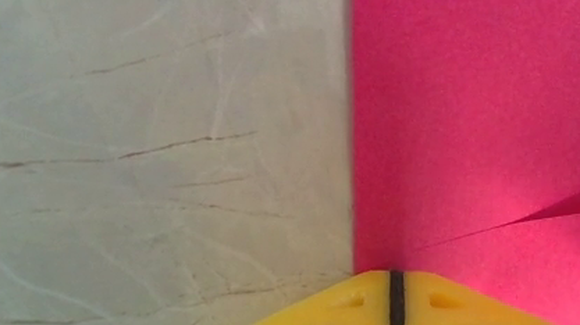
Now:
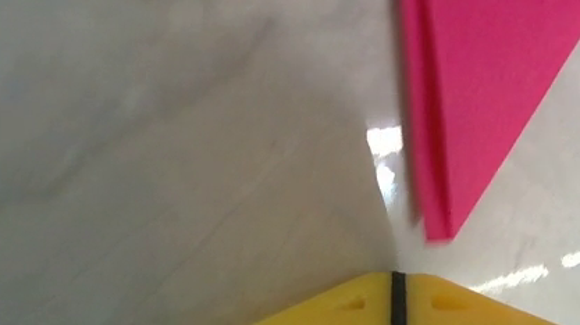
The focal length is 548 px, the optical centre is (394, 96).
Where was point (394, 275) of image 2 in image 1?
on the gripper
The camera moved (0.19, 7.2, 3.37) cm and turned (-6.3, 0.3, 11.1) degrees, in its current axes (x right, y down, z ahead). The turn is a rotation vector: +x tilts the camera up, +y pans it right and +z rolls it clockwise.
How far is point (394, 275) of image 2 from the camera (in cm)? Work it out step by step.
Same point in image 1: it moves with the camera, so can't triangulate
Depth by eye ≈ 8.6 cm
